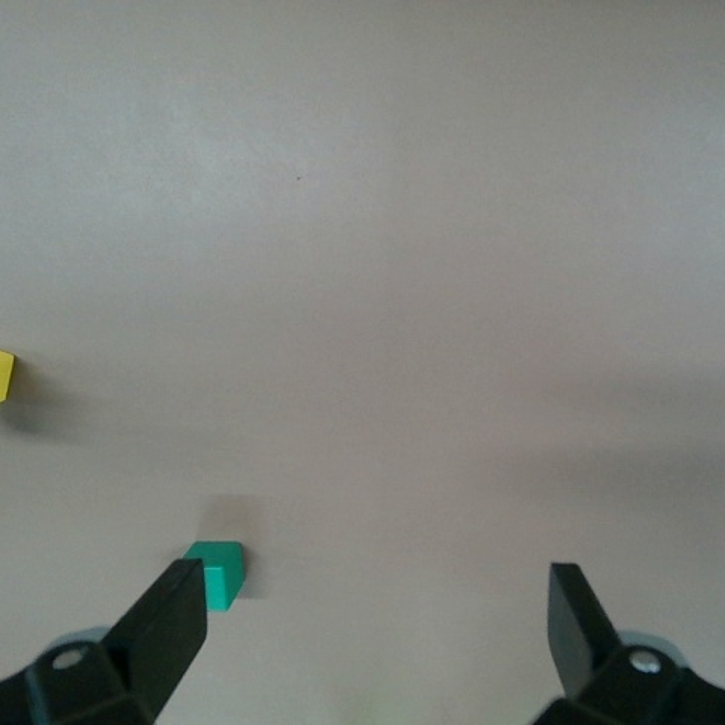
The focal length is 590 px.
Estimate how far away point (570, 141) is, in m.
0.52
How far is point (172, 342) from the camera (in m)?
0.56
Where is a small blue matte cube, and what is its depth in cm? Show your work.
Position in the image: (222, 558)
Endpoints: (214, 541), (214, 609)
Size in the image = 609 - 541 = 68 px
True size ≈ 6.6 cm
Depth = focal length * true size / size in the image = 590 * 6.6 / 68 = 57.3 cm
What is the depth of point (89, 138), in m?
0.53
